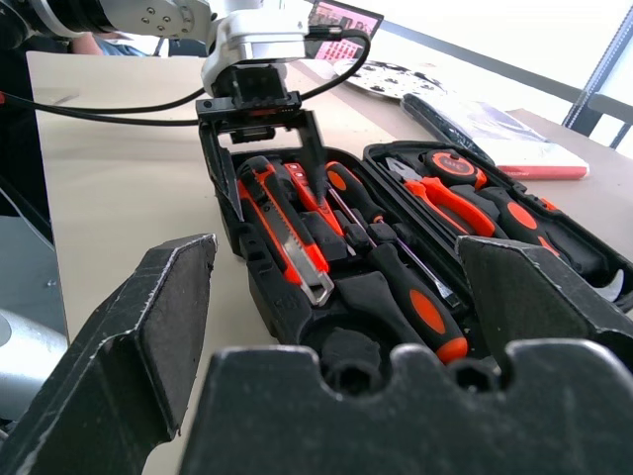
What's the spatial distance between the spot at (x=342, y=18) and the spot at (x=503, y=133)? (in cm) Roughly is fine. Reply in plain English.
Approximately 62 centimetres.
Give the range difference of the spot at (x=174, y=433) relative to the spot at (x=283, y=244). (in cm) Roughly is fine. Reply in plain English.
-19 centimetres.
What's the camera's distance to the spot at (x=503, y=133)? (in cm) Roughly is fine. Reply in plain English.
Approximately 56 centimetres.
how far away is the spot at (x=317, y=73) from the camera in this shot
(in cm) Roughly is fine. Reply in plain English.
It's roughly 72 centimetres from the lens.
